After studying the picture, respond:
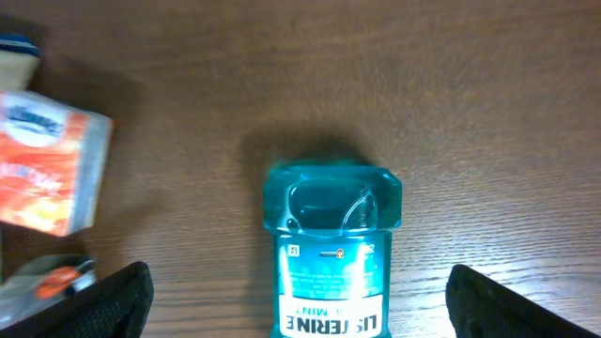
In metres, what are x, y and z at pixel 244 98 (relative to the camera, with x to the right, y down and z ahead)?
(-0.033, -0.044, 0.191)

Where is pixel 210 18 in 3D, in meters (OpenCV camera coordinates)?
(-0.054, -0.092, 0.187)

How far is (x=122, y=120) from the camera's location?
0.195m

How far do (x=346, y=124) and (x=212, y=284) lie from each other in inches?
5.44

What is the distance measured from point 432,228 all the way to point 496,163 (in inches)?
2.24

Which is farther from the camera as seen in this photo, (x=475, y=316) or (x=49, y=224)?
(x=49, y=224)

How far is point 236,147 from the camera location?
0.194 metres

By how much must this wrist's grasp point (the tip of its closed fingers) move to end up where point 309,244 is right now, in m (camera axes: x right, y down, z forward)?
(0.006, 0.006, 0.068)

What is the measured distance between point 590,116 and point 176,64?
0.259 metres

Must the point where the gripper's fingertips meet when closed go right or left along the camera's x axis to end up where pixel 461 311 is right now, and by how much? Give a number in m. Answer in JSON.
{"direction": "right", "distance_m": 0.047}

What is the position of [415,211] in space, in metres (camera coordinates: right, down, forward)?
(0.076, 0.028, 0.195)

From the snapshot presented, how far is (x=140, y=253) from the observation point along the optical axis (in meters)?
0.204

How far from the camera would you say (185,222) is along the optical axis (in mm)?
201

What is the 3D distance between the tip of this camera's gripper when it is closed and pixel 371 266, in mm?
83

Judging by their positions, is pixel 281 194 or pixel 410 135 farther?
pixel 410 135

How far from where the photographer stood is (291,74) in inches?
7.44

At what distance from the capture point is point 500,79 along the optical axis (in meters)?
0.186

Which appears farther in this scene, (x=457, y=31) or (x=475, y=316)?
(x=457, y=31)

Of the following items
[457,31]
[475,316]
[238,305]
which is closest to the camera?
[475,316]

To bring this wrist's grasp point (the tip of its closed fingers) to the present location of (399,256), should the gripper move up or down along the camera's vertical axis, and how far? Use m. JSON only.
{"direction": "down", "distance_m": 0.023}

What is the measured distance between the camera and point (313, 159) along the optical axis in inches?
7.62

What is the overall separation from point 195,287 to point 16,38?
0.622ft

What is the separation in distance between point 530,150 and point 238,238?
0.194 metres

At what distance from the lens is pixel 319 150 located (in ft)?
0.633

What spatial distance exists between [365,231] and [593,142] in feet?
0.522

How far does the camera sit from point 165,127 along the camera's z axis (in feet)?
0.638

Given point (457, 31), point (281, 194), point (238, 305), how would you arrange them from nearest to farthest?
point (281, 194) < point (457, 31) < point (238, 305)
